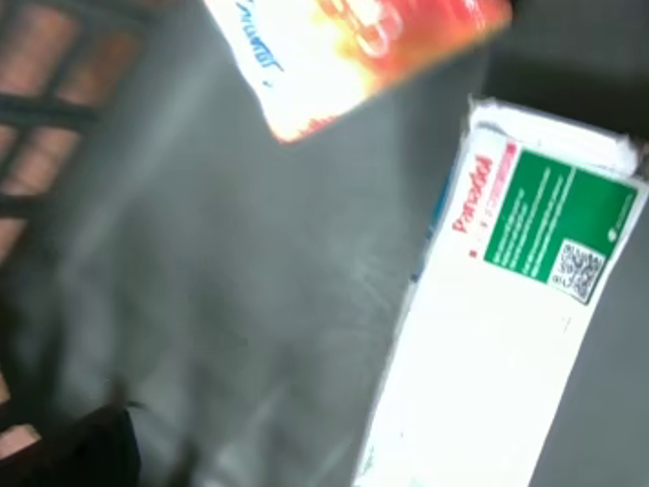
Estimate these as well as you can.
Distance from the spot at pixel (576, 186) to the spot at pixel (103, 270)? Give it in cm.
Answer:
About 16.5 centimetres.
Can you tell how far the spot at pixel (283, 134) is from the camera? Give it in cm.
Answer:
Looks like 16.6 centimetres.
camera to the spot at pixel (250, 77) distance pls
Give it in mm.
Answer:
Roughly 165 millimetres.
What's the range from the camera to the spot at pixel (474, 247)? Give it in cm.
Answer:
The camera is 16.4 centimetres from the spot at pixel (474, 247).
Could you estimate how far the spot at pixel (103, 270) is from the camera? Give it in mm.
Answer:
It's roughly 225 millimetres from the lens.
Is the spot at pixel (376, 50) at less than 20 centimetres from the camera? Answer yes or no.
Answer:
yes
